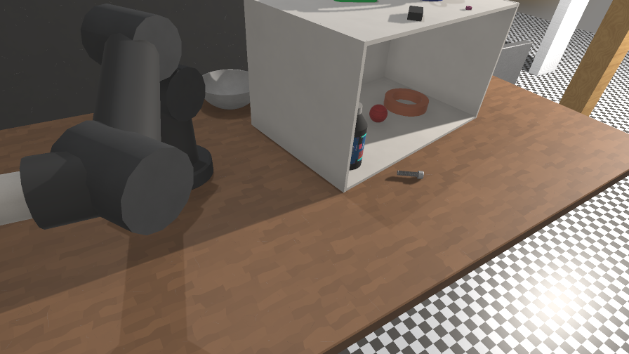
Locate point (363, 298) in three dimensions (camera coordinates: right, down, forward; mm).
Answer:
(67, 163, 480)

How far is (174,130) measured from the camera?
57.5 cm

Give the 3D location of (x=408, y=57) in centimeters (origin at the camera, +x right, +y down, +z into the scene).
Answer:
(26.0, -32.8, 98.3)

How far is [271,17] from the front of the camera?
0.62m

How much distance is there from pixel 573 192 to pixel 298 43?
589 millimetres

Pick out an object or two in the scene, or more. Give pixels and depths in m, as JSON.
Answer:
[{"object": "block", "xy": [415, 13], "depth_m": 0.578}, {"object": "bolt", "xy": [411, 173], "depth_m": 0.689}, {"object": "bowl", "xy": [227, 86], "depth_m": 0.927}]

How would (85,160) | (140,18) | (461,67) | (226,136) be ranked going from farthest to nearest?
1. (461,67)
2. (226,136)
3. (140,18)
4. (85,160)

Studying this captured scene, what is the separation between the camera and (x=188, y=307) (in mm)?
455

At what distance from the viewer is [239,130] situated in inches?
31.37

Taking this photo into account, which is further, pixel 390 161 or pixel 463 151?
pixel 463 151

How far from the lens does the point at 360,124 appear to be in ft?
2.11

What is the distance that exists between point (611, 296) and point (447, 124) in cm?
103.5

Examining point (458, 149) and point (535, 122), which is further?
point (535, 122)

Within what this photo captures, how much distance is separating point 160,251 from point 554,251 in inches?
60.37

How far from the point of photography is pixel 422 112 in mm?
887

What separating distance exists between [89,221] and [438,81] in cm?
84.5

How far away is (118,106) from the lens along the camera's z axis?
1.156 feet

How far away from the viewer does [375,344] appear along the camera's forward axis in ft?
3.63
